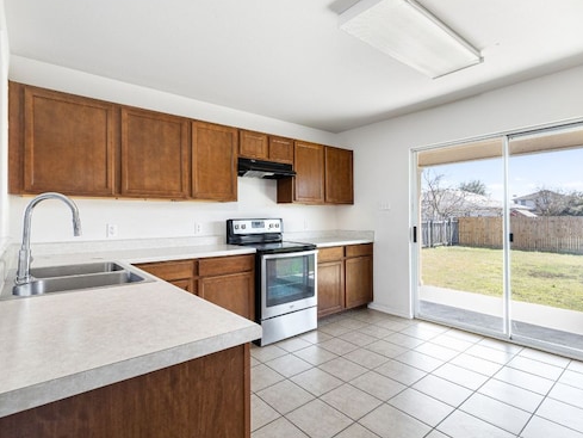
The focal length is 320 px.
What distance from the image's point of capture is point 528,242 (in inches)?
127

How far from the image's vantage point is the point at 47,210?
94.6 inches

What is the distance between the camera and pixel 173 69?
2.64 m

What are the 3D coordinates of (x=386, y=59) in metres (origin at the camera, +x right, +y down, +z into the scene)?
(0.74, -1.26, 2.61)

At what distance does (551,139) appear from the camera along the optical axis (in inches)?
124

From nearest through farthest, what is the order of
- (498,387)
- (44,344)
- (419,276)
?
(44,344), (498,387), (419,276)

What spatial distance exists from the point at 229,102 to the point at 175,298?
274 centimetres

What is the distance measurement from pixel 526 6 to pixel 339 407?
2.72m

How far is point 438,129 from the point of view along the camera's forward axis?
3765 millimetres

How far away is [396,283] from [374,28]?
9.69 ft

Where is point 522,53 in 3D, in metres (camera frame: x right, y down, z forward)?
(1.75, -1.26, 2.61)

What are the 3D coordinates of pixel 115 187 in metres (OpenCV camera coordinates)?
(-1.46, -0.25, 2.49)

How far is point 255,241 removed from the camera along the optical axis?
361 centimetres

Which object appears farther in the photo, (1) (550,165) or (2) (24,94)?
(1) (550,165)

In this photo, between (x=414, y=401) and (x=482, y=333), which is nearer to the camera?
(x=414, y=401)

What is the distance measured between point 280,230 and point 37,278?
103 inches

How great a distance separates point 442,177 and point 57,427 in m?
4.05

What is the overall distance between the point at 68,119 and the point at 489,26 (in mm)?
3048

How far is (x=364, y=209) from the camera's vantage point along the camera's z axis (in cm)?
449

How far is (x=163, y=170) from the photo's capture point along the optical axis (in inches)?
109

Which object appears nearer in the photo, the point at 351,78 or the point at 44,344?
the point at 44,344

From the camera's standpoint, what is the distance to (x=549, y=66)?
9.34ft

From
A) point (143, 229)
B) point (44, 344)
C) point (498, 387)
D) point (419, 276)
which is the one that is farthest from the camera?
point (419, 276)
